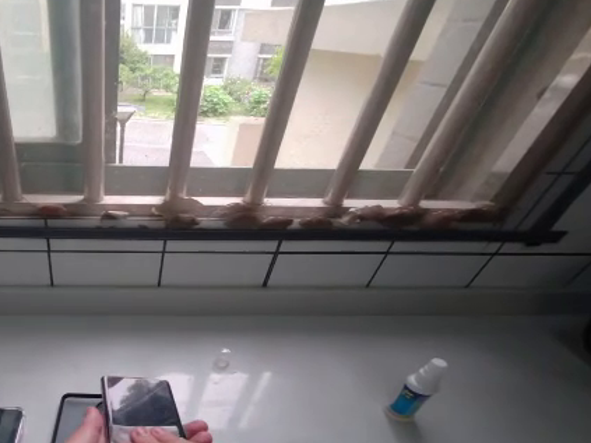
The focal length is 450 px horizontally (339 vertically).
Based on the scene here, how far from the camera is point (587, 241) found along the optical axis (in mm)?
783

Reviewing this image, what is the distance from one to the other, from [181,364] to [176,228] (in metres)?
0.228

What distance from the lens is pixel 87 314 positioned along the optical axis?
1.843 feet

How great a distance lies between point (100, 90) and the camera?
451mm

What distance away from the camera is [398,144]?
3.029 feet

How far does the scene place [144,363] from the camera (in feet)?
1.659

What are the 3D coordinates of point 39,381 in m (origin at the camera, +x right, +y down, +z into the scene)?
(-0.274, 0.242, 0.427)

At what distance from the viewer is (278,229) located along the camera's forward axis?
613mm

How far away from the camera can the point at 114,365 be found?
491 millimetres

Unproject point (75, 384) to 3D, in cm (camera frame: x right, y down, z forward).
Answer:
(-23.4, 24.6, 44.1)

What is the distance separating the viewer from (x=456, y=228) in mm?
701

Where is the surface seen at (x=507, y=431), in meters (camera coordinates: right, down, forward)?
(0.213, 0.299, 0.558)

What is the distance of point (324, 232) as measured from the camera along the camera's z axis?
0.638 meters
